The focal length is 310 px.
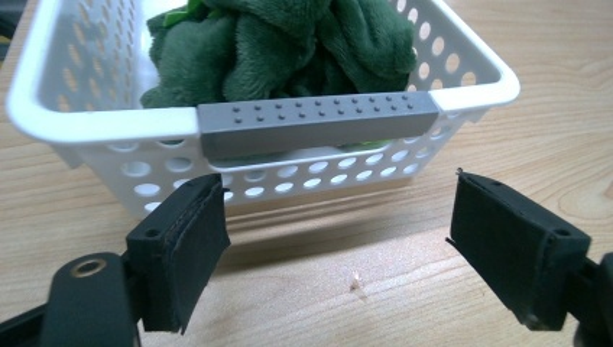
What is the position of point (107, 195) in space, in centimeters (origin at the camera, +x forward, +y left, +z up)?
(15.0, 9.6, -1.1)

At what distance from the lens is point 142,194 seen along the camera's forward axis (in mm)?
106

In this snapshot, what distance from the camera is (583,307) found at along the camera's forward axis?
0.206ft

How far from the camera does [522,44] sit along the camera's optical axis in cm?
30.5

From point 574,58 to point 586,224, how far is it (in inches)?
8.31

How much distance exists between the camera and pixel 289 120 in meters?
0.10

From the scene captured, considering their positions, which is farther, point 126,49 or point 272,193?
point 126,49

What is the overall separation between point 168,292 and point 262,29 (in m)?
0.10

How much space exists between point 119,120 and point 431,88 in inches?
5.79

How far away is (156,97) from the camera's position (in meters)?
0.14

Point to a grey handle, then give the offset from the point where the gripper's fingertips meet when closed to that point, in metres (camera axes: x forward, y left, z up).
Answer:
[318,122], offset (-0.016, 0.007, 0.022)

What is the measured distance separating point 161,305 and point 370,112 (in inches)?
3.12

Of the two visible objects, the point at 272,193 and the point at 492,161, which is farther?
the point at 492,161

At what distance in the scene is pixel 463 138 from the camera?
211 millimetres

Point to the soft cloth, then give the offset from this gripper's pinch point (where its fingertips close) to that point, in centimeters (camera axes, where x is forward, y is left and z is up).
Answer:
[289, 44], offset (1.8, 1.7, 6.0)

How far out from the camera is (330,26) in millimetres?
150

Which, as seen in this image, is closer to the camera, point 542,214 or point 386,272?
point 542,214

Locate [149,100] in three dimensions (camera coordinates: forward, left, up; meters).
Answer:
(0.140, 0.070, 0.033)

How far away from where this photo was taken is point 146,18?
23.4 cm
